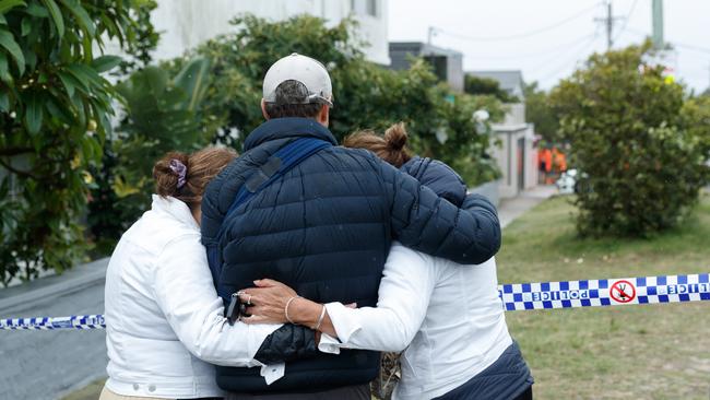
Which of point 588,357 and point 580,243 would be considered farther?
point 580,243

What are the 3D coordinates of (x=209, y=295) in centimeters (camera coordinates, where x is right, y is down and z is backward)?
(-41, 27, -282)

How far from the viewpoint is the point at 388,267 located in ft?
9.04

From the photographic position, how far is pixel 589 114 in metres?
14.0

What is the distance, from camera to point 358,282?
2695 mm

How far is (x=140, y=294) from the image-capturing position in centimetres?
298

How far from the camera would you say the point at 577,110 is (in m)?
14.2

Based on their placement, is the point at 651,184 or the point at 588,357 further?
the point at 651,184

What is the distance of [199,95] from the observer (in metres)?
10.4

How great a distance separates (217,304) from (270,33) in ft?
33.2

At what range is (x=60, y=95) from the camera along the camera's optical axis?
5.62 metres

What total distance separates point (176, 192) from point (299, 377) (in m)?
0.76

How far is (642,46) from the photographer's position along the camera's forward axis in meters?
14.8

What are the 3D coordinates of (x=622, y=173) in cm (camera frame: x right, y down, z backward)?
(367, -37, -1362)

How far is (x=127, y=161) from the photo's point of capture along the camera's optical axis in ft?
32.9

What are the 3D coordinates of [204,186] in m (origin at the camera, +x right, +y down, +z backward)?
(-0.47, -0.04, -3.08)

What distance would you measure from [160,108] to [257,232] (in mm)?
7180

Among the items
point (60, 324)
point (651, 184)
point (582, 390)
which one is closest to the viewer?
point (60, 324)

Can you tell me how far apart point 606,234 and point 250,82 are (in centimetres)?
565

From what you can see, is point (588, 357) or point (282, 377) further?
point (588, 357)

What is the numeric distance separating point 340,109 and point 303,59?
10365 mm

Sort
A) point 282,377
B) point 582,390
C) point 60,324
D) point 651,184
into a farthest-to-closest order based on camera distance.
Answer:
point 651,184, point 582,390, point 60,324, point 282,377

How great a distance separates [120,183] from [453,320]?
7.37m
